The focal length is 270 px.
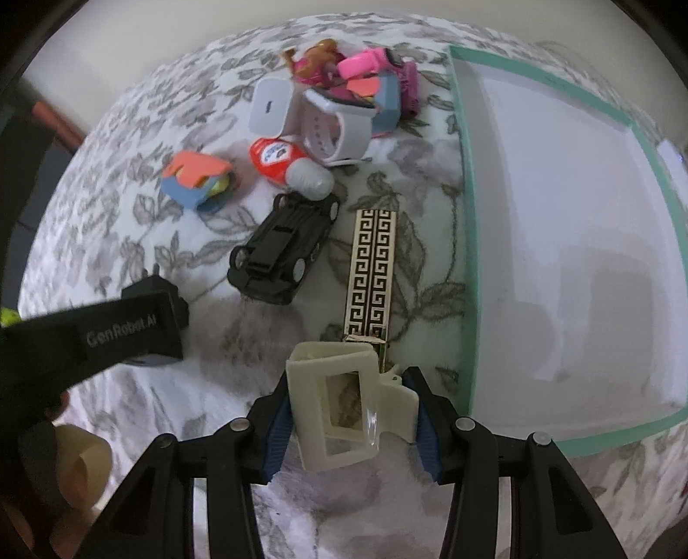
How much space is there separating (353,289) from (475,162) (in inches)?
4.50

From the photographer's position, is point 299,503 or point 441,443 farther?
point 299,503

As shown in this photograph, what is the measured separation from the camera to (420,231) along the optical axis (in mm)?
140

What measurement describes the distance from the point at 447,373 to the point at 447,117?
0.580 ft

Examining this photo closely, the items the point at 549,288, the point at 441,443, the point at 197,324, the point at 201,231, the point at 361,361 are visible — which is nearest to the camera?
the point at 441,443

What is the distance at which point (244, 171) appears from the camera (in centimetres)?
17.6

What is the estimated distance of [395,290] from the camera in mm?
133

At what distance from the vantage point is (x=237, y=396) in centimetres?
12.8

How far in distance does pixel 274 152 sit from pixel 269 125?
0.023 m

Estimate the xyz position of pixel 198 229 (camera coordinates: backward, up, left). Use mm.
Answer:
(-167, 37, 102)

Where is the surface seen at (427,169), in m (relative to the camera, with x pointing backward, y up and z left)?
(-0.151, 0.070, -0.051)

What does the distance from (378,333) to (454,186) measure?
0.100m

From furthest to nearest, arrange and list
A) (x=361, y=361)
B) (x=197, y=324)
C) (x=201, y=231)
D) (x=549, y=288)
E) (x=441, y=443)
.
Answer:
(x=201, y=231)
(x=197, y=324)
(x=549, y=288)
(x=361, y=361)
(x=441, y=443)

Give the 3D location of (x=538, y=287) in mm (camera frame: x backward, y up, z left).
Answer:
(-117, -2, -104)

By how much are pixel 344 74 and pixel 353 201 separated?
4.51 inches

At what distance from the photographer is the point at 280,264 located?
11.4 centimetres

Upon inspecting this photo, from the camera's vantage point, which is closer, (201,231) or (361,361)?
(361,361)

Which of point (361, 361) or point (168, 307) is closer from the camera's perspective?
point (361, 361)

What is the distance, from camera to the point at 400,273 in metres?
0.134

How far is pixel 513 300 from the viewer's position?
11.8 centimetres

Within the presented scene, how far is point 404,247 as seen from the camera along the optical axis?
138mm

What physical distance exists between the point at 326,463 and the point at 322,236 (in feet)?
0.338

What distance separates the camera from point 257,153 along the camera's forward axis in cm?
15.4
